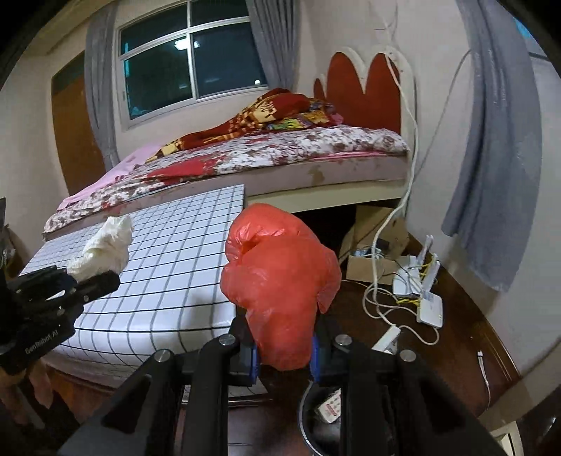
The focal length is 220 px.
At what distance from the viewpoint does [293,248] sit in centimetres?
10.2

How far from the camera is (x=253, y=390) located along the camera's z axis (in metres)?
0.358

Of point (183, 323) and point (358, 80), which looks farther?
point (358, 80)

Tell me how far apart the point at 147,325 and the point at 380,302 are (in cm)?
75.2

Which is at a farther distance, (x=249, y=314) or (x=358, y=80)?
(x=358, y=80)

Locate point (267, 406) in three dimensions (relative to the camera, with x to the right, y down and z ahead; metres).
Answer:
(-0.042, 0.460, 0.477)

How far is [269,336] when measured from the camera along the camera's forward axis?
8.0cm

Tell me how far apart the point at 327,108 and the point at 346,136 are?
0.792 metres

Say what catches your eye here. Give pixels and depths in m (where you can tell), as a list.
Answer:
- cardboard box (372, 253)
- crumpled red plastic bag (281, 284): 0.089 m

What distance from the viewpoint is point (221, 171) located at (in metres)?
0.694

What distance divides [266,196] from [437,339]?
0.812 metres

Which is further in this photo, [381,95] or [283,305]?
[381,95]

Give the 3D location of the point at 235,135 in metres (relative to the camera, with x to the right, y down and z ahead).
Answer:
(-0.327, -0.751, 1.371)

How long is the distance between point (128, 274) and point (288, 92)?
182.1 cm

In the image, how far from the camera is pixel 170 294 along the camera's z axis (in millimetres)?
287

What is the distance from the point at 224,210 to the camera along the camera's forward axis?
20.27 inches

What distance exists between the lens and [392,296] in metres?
0.741

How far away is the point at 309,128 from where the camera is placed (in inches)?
50.47
